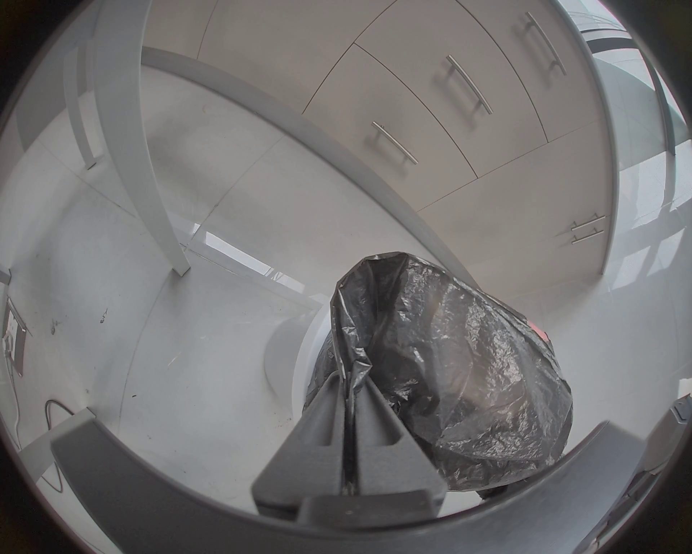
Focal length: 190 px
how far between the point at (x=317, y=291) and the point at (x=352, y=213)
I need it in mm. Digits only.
284
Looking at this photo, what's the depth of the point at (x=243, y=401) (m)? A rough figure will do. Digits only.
0.27
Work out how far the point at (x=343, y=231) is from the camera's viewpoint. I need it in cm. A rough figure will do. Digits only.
52
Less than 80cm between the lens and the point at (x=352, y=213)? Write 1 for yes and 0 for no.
1
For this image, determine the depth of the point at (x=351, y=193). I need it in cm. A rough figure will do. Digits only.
59
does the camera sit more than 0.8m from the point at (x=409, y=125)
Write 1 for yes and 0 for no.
0
